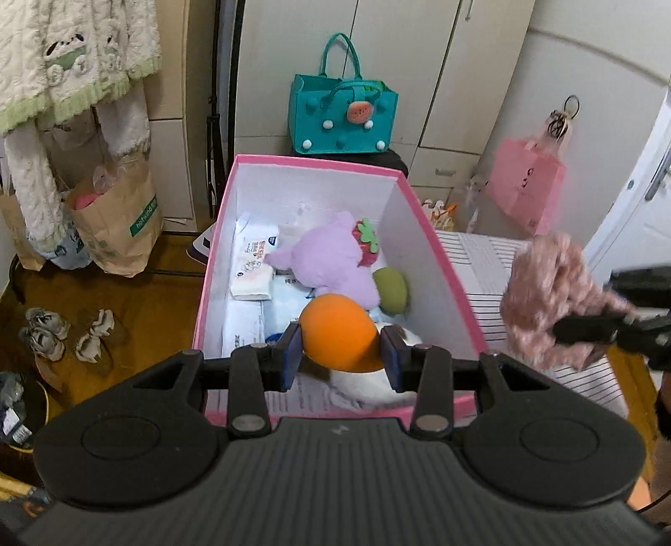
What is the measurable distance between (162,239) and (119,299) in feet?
1.119

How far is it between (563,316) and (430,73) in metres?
1.049

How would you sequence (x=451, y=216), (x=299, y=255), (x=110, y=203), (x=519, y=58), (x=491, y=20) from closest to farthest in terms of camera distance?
(x=299, y=255)
(x=110, y=203)
(x=491, y=20)
(x=519, y=58)
(x=451, y=216)

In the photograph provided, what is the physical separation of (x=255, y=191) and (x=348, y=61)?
0.722 metres

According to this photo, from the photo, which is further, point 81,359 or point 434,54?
point 434,54

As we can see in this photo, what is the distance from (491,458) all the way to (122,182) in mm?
1011

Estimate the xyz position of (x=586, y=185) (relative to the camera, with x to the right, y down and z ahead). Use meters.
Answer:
(0.779, -0.231, 0.732)

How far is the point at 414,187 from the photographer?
1285 millimetres

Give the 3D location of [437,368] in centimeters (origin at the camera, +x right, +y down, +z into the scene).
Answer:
(3.0, 3.3, 8.8)

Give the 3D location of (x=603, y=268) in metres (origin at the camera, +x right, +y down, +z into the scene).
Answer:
(0.971, 0.035, 0.838)

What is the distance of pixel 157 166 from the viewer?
1.017 m

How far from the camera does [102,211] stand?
2.294 feet

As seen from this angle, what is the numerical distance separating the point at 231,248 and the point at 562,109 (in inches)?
44.30

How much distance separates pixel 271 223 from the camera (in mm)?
402

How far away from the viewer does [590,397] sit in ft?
0.976

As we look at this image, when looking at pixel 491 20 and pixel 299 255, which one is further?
pixel 491 20

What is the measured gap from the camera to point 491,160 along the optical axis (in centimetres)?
117.7

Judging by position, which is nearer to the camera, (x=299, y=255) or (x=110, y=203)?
(x=299, y=255)

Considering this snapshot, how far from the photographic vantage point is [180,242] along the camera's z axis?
122.3 centimetres

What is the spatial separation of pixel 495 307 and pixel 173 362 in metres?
0.412

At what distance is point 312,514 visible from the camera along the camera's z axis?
0.116ft

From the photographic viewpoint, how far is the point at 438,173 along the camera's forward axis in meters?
1.257

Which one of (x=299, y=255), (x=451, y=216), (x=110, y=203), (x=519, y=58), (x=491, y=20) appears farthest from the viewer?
(x=451, y=216)
